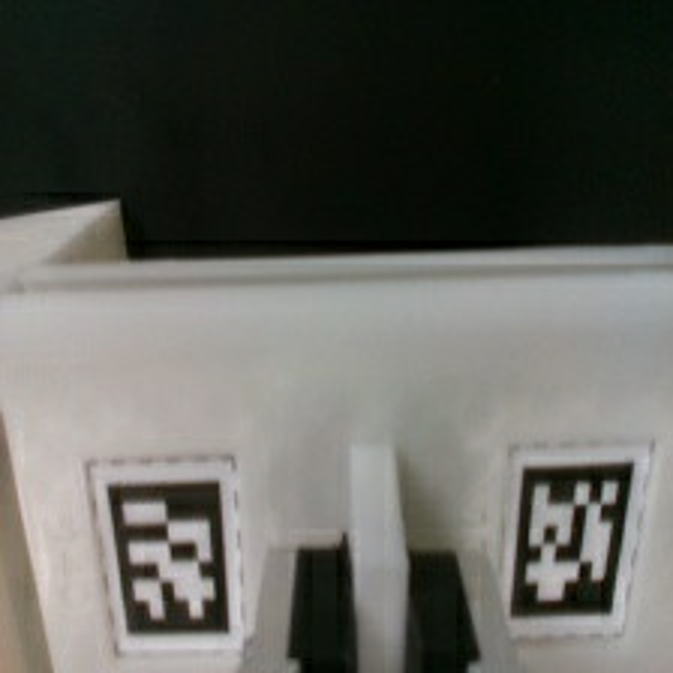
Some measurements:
Along the viewing direction, how far away is pixel [250, 617]?
(1) 5.4 centimetres
(2) 11.7 centimetres
(2) 11.7 centimetres
What's the camera's distance to pixel [214, 608]?
(1) 24.0 centimetres
(2) 11.6 centimetres
(2) 11.6 centimetres
Of pixel [256, 292] and pixel [64, 178], which lies nearer to the camera?
(1) pixel [256, 292]
(2) pixel [64, 178]
(1) pixel [256, 292]
